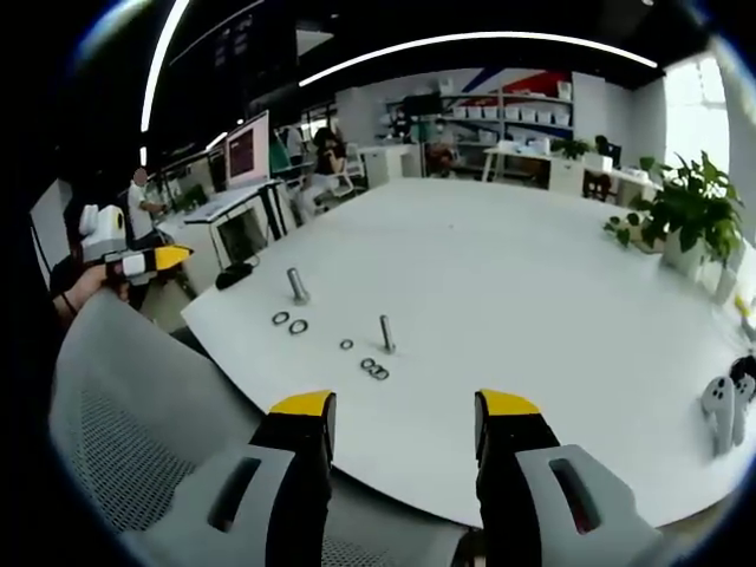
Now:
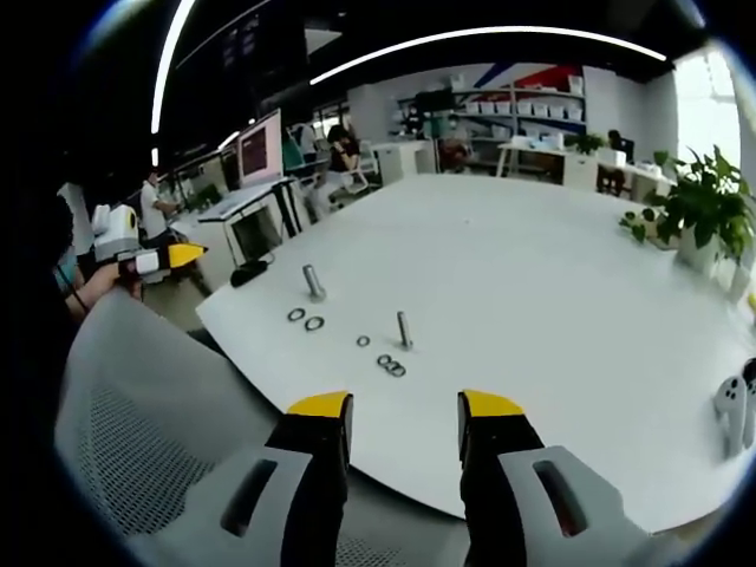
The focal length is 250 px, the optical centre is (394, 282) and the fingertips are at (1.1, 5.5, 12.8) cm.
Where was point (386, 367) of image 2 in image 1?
[369, 370]
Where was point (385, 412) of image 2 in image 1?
[369, 415]
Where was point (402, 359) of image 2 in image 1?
[385, 363]
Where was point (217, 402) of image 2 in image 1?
[203, 404]
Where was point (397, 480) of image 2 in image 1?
[382, 482]
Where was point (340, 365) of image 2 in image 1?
[323, 368]
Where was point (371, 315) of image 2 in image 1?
[355, 319]
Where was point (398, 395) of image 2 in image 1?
[382, 398]
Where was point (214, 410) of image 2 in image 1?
[200, 412]
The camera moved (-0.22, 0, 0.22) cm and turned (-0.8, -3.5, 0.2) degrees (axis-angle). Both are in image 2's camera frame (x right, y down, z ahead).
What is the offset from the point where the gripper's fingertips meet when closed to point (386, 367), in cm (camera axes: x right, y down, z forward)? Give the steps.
In image 1: (369, 370)
Lens distortion: small
Corrected for the turn = (369, 370) rotated by (0.8, 3.5, -0.2) degrees = (385, 366)
Disparity in x = 385 − 386 = -1 px, too small to triangulate
Depth ≈ 30.3 cm
Right of the camera ≈ -1.0 cm
Down from the camera ≈ 10.8 cm
Offset = (right, down, depth) − fingertips = (-1.0, 10.8, 30.3) − (1.1, 5.5, 12.8) = (-2.1, 5.3, 17.5) cm
Between the fingers? no
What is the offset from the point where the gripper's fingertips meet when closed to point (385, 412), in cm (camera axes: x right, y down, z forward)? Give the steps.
In image 1: (369, 415)
Lens distortion: small
Corrected for the turn = (369, 415) rotated by (0.8, 3.5, -0.2) degrees = (385, 410)
Disparity in y = 410 − 412 = -2 px, too small to triangulate
Depth ≈ 25.0 cm
Right of the camera ≈ -1.0 cm
Down from the camera ≈ 14.5 cm
Offset = (right, down, depth) − fingertips = (-1.0, 14.5, 25.0) − (1.1, 5.5, 12.8) = (-2.1, 9.0, 12.2) cm
Between the fingers? no
